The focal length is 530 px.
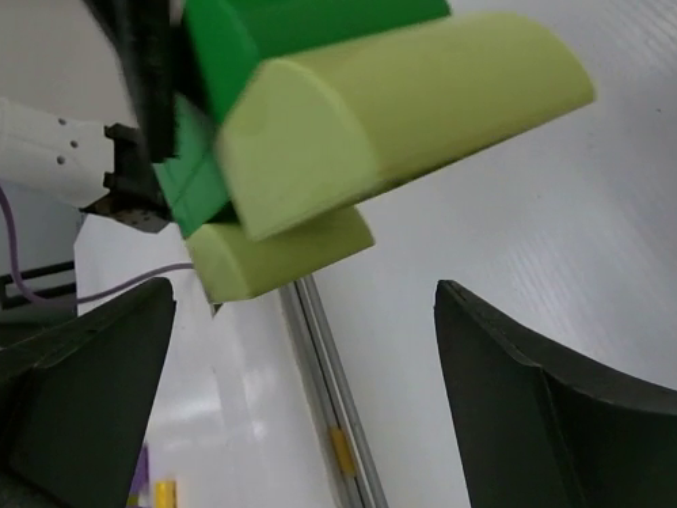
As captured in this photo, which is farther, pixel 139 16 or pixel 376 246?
pixel 376 246

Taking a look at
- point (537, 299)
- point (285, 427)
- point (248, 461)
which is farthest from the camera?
point (248, 461)

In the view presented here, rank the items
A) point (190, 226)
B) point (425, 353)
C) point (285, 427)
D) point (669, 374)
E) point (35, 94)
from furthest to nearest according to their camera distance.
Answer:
point (35, 94) > point (285, 427) > point (425, 353) > point (669, 374) > point (190, 226)

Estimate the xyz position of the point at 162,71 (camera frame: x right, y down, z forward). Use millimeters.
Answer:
(-28, -29, 81)

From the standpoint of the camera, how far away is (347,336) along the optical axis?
0.421 metres

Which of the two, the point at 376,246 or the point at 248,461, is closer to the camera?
the point at 376,246

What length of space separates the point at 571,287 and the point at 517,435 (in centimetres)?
22.0

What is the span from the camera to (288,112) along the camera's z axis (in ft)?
0.205

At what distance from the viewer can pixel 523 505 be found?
0.285ft

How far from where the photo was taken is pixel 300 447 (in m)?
0.448

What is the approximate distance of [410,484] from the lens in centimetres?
36.3

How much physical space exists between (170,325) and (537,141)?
0.792 feet

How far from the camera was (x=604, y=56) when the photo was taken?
279 mm

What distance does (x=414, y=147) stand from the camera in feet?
0.172

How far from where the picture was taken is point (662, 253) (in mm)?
254

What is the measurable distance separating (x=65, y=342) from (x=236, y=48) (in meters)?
0.062

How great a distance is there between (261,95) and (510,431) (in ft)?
0.222

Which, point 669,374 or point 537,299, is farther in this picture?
point 537,299

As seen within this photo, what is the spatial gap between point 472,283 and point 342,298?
124 millimetres

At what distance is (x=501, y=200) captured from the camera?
1.060 ft

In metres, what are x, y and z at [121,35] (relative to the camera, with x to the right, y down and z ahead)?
(-0.035, -0.035, 0.082)

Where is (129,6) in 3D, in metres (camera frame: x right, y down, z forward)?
(-0.031, -0.037, 0.076)

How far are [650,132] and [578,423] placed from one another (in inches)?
9.59
